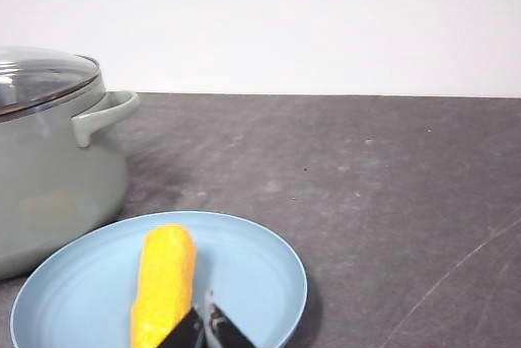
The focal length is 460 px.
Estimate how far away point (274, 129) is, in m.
0.632
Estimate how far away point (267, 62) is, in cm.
75.0
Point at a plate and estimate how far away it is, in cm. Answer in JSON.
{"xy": [258, 266], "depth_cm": 35.7}
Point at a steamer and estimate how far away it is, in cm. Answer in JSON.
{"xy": [6, 181], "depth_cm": 32.6}
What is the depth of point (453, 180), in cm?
45.7
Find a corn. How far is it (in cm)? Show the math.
Pixel: (162, 289)
Opposite edges: (135, 291), (190, 301)
Size in the image = √((190 - 135)² + (301 - 291)²) = 56 px
Real size ≈ 3.8 cm
Distance from the camera = focal length · real size / size in the image = 460 · 3.8 / 56 = 31.2 cm
